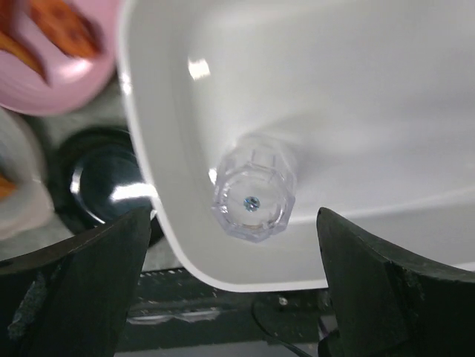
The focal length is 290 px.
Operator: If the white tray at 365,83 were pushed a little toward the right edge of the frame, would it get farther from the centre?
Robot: yes
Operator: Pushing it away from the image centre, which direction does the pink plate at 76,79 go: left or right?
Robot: left
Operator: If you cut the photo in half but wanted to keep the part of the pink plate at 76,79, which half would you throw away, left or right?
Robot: right
